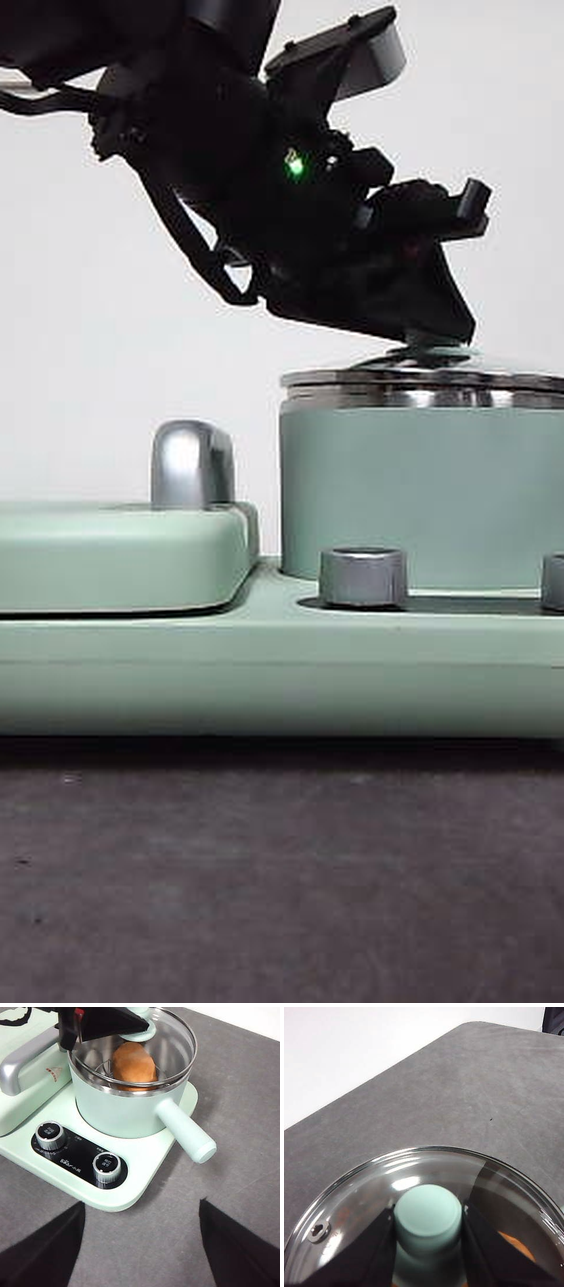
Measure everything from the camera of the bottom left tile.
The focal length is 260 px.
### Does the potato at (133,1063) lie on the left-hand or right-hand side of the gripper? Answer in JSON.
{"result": "left"}

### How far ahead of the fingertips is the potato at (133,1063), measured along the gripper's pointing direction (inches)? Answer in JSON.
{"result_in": 9.2}

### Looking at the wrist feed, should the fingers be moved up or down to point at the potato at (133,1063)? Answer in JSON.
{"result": "up"}

